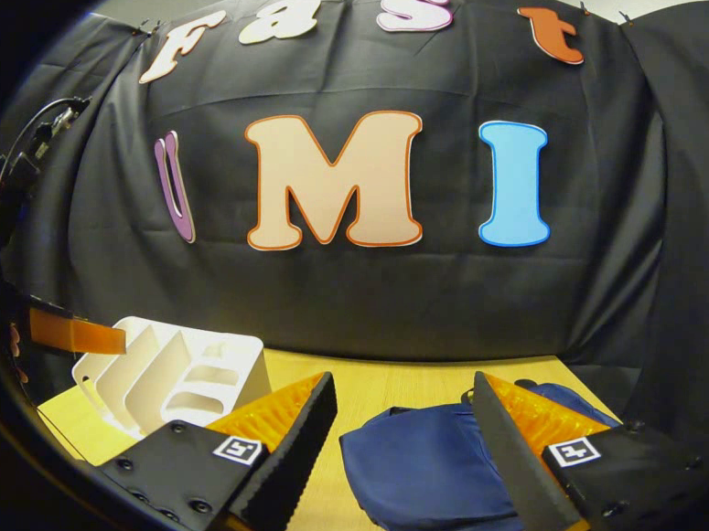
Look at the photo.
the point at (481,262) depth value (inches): 21.1
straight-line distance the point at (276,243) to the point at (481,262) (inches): 16.2
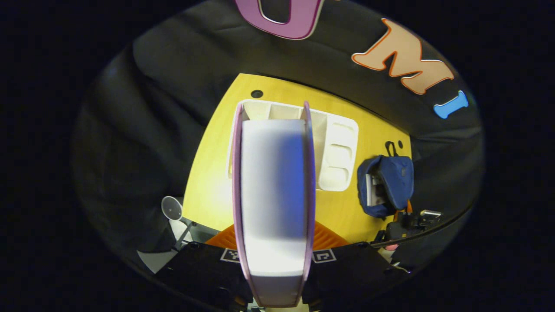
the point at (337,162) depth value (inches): 14.5
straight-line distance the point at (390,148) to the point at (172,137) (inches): 46.9
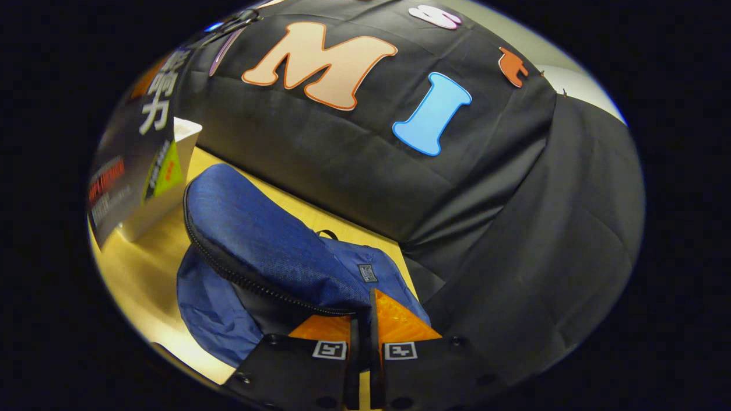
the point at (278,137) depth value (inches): 17.2
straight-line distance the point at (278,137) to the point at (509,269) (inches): 36.8
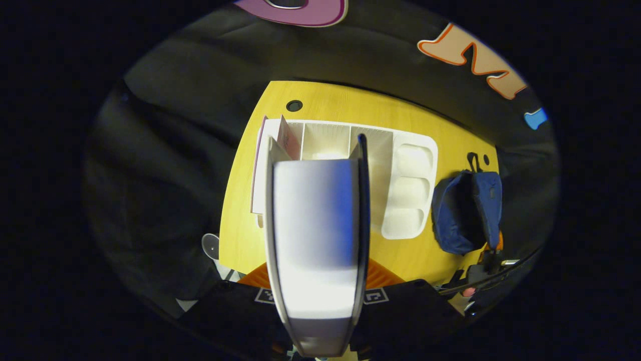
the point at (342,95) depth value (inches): 18.9
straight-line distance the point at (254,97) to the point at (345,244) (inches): 26.7
